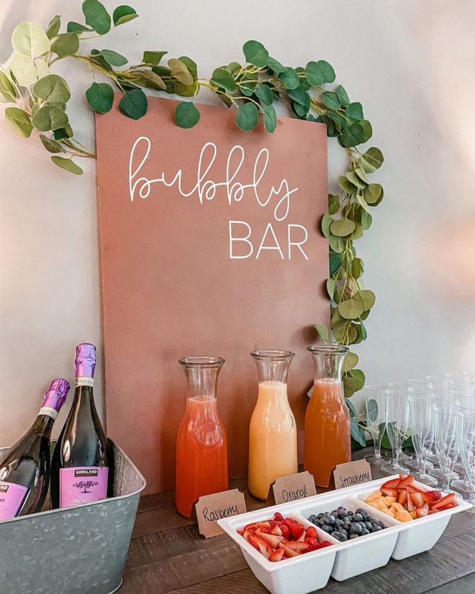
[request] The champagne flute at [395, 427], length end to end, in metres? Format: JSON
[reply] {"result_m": 0.16}
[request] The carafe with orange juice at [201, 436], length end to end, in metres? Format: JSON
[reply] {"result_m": 0.28}
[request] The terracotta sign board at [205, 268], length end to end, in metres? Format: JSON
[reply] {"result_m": 0.72}
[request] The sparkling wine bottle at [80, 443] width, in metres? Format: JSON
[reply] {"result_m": 0.08}
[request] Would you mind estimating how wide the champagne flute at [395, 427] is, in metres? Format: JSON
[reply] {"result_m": 0.04}
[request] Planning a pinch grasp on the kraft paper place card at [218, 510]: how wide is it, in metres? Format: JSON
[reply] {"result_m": 0.09}
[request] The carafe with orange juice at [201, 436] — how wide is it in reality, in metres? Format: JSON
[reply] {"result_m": 0.08}
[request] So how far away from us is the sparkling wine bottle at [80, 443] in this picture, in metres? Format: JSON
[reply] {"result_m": 1.21}
